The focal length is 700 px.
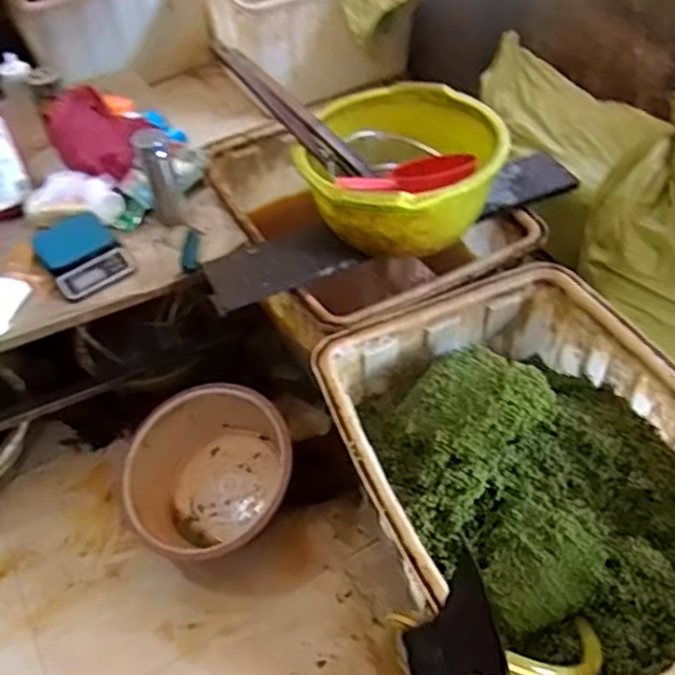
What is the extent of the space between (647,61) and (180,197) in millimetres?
1310

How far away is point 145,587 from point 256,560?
0.231m

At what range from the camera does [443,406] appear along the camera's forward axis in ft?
4.077

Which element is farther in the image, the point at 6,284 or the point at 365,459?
the point at 6,284

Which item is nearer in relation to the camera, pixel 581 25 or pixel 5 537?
pixel 5 537

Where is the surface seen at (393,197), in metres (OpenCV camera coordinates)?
(0.099, -0.247, 1.246)

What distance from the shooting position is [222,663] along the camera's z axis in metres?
1.348

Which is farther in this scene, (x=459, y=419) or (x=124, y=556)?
(x=124, y=556)

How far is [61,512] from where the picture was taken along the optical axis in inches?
62.21

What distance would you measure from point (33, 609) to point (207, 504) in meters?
0.396

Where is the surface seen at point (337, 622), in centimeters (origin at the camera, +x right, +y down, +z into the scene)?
(0.0, 55.3, 136.6)

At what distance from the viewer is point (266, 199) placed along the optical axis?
1904 millimetres

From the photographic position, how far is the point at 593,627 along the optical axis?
1060 millimetres

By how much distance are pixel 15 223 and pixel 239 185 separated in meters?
0.566

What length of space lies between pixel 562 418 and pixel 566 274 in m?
0.290

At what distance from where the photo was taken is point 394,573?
146.2 cm

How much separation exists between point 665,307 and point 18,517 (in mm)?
1466

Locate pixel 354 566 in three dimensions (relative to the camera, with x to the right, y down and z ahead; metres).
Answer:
(0.035, 0.481, 1.479)

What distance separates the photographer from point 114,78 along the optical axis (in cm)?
224.2

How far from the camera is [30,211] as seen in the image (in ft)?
5.220

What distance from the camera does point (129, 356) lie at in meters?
1.881

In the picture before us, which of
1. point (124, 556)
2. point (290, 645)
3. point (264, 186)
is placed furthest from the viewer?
point (264, 186)

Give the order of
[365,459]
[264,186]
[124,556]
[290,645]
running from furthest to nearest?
[264,186] > [124,556] > [290,645] > [365,459]
